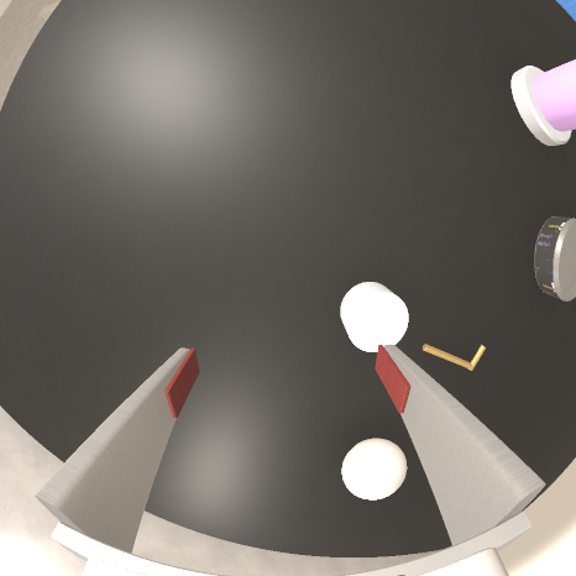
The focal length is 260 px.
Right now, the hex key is 176 mm from the gripper tips.
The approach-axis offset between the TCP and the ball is 21 mm.
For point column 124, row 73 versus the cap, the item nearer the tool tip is the cap.
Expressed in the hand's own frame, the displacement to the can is 253 mm to the right, 59 mm up and 33 mm forward.
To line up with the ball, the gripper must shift right.
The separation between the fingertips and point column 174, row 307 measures 123 mm.
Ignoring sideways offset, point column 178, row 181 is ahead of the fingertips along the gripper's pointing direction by 82 mm.
